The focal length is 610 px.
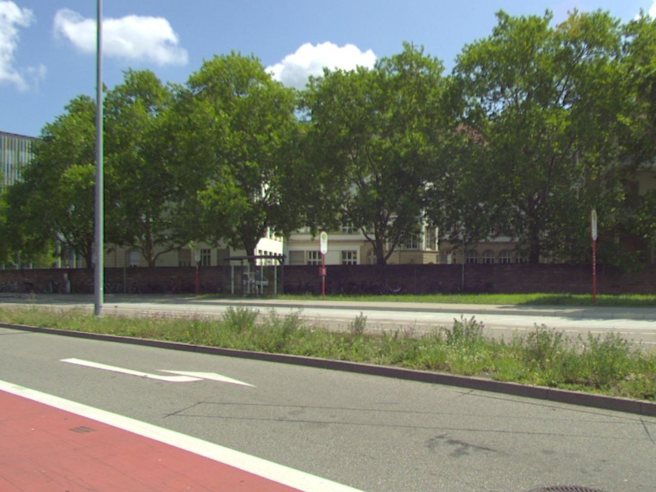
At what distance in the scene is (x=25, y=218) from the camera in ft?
179

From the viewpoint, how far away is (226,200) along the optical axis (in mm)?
43447

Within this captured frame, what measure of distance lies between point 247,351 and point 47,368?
10.0ft

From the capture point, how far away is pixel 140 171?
46039mm

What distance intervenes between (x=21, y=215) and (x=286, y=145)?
90.0 ft

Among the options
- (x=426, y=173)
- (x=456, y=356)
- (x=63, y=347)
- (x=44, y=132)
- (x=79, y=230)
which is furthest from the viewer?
(x=79, y=230)

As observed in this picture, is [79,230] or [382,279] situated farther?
[79,230]

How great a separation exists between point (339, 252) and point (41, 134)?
114 ft

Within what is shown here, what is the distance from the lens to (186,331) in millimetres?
13118

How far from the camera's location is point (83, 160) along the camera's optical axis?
164 ft

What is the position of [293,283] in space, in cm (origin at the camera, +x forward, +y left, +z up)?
(4699, 252, -280)

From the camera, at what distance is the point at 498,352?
25.4 feet

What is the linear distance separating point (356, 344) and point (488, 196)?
29.1m

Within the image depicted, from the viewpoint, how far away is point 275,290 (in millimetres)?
38543

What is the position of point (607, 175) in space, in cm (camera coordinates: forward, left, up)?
(4319, -2082, 513)

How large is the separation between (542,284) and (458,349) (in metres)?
35.1

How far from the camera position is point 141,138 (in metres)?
54.8

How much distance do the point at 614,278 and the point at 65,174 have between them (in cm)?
3955

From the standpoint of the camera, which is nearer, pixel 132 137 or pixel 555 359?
pixel 555 359

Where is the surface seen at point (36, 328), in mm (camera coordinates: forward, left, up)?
(16639, 7416, -2085)

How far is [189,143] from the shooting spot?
44241mm

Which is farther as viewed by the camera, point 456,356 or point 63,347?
point 63,347

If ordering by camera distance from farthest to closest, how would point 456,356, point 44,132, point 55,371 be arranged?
point 44,132 > point 55,371 > point 456,356
